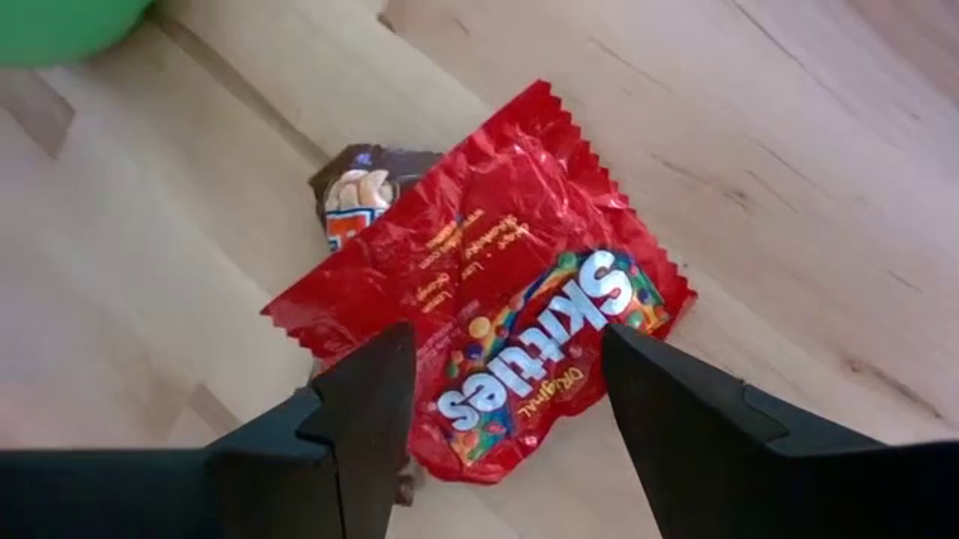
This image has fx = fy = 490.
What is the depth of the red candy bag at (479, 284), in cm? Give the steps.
True size: about 6.8 cm
Opposite edges: (403, 195), (585, 409)
Apparent size = sqrt((585 - 403)^2 + (409 - 195)^2) = 281 px
Distance = focal length * true size / apparent size = 490 * 6.8 / 281 = 11.9 cm
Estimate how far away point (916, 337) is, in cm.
10.3
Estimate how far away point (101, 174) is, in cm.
17.3
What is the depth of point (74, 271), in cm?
18.3
